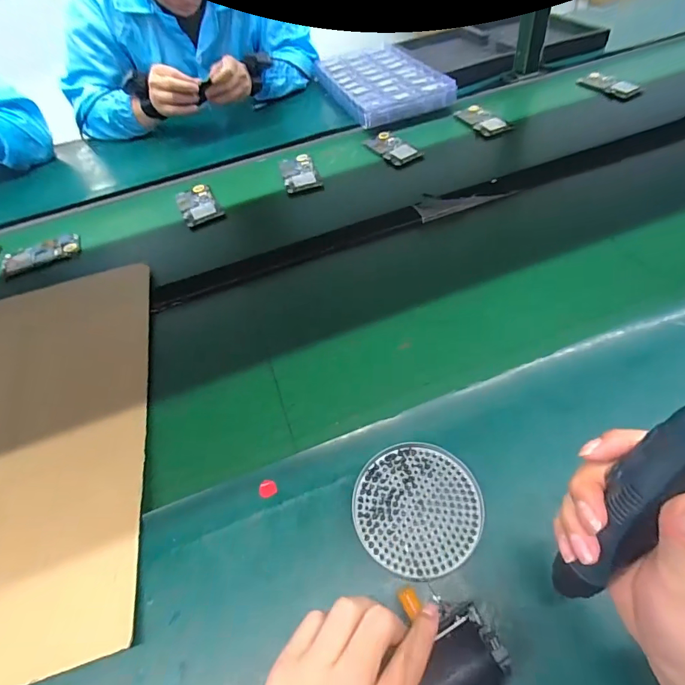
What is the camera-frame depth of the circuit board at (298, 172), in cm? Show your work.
Opposite edges: (297, 155), (307, 192)
True size across the view ≈ 7.1 cm
Apparent size = √((307 - 297)² + (192 - 155)²) = 38 px
Focal length ≈ 410 px
Depth = focal length · true size / apparent size = 410 · 7.1 / 38 = 76.6 cm
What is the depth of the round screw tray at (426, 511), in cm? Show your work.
Opposite edges: (418, 442), (418, 582)
True size across the view ≈ 12.8 cm
Apparent size = 582 - 442 = 140 px
Depth = focal length · true size / apparent size = 410 · 12.8 / 140 = 37.5 cm
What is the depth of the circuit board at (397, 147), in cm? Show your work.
Opposite edges: (364, 142), (422, 155)
True size across the view ≈ 11.4 cm
Apparent size = √((422 - 364)² + (155 - 142)²) = 59 px
Depth = focal length · true size / apparent size = 410 · 11.4 / 59 = 79.2 cm
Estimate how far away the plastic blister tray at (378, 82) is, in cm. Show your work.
Opposite edges: (338, 104), (452, 78)
True size across the view ≈ 26.5 cm
Apparent size = √((452 - 338)² + (104 - 78)²) = 117 px
Depth = focal length · true size / apparent size = 410 · 26.5 / 117 = 92.9 cm
